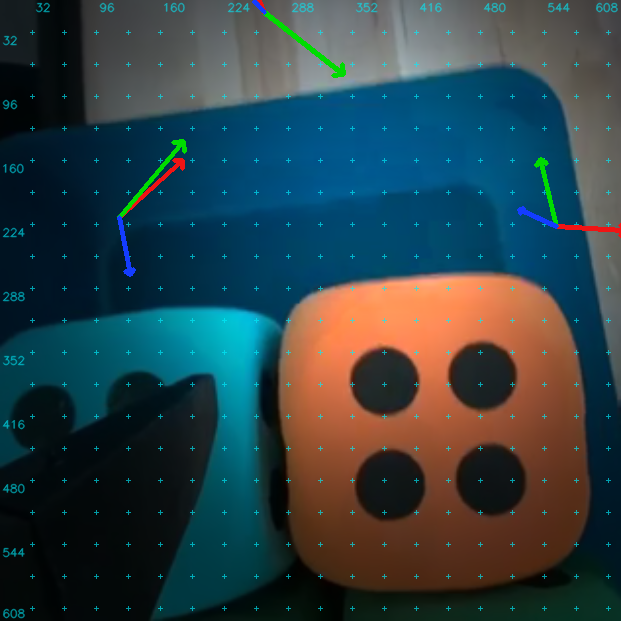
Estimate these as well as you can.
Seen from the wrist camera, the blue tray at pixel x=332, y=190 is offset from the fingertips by 3.0 centimetres to the left.
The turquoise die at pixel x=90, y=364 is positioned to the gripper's left.
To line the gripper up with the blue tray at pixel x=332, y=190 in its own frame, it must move 1.9 centimetres up.
